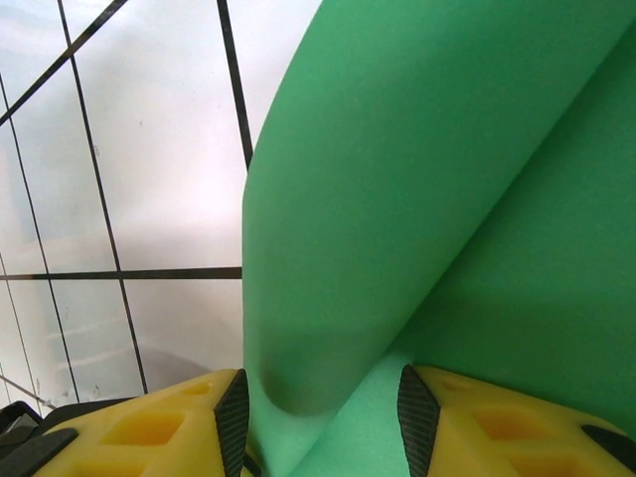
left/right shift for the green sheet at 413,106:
Right 1.3 cm
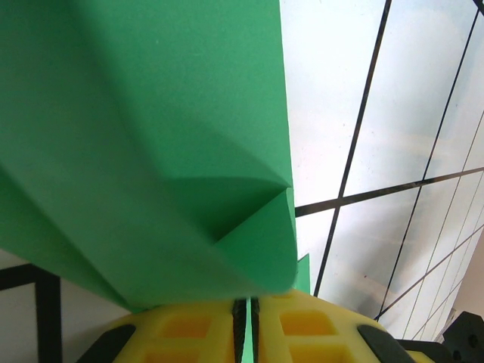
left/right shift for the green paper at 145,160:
Left 2.0 cm
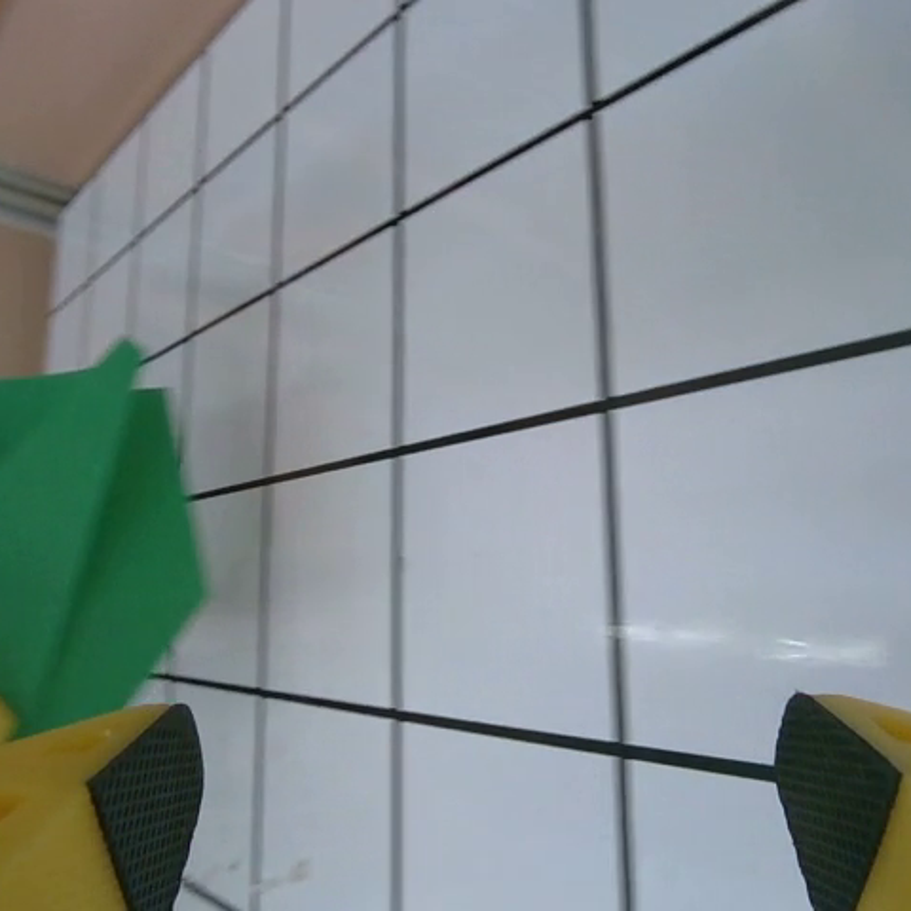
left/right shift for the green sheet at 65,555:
Left 15.2 cm
